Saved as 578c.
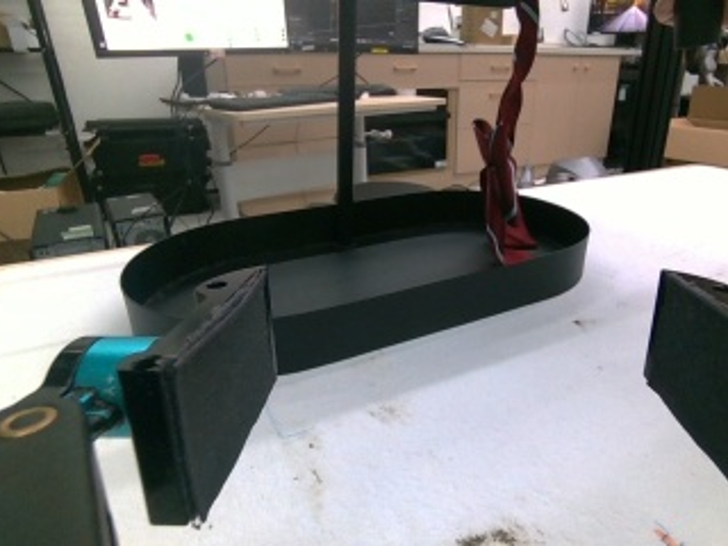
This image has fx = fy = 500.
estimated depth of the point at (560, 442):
18.4 centimetres
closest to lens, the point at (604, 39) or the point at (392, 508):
The point at (392, 508)
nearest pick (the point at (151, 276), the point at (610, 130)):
The point at (151, 276)
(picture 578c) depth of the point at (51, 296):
33.0 centimetres
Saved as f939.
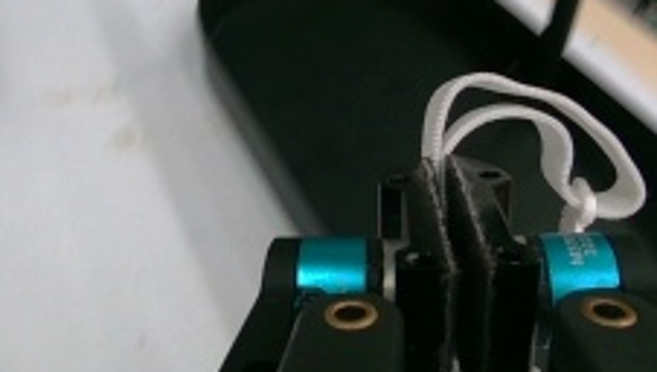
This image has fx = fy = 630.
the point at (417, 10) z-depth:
37.2 centimetres
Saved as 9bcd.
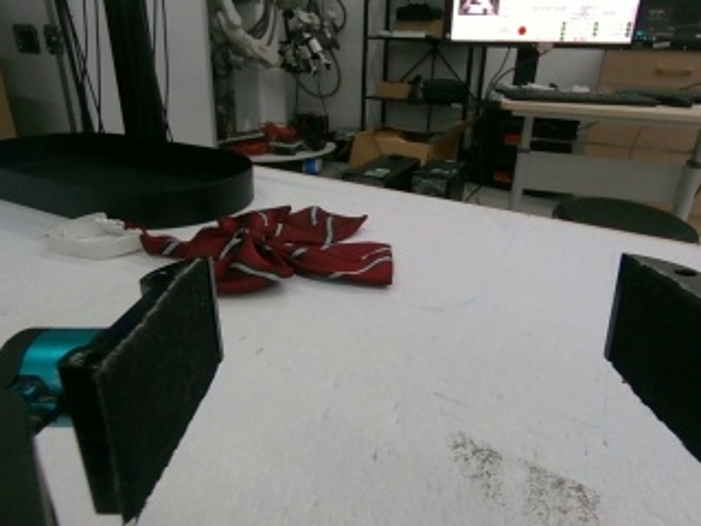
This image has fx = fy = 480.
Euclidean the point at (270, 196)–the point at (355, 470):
32.5 centimetres
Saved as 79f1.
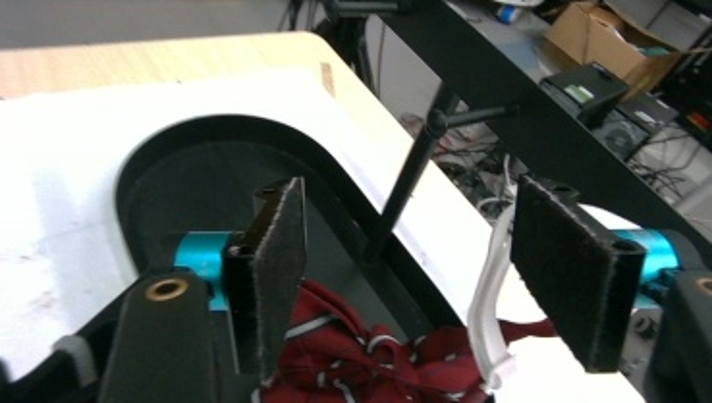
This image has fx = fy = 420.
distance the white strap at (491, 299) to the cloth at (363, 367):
9.7 centimetres
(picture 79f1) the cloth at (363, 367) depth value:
21.2 centimetres
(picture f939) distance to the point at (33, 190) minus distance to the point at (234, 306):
3.5 centimetres
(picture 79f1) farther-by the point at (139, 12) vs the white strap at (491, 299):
138.6 centimetres
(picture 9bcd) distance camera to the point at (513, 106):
132.9 centimetres
